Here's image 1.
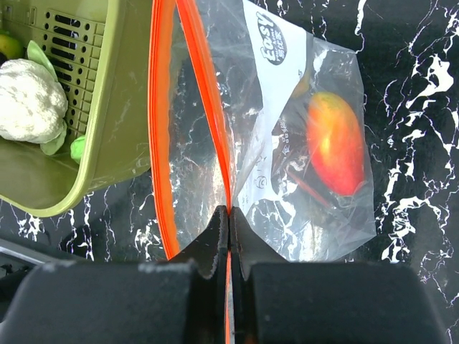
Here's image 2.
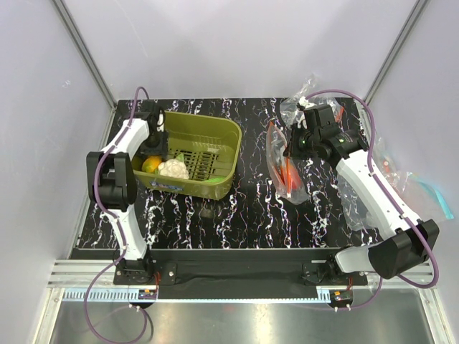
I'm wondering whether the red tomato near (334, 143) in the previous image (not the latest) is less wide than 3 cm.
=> no
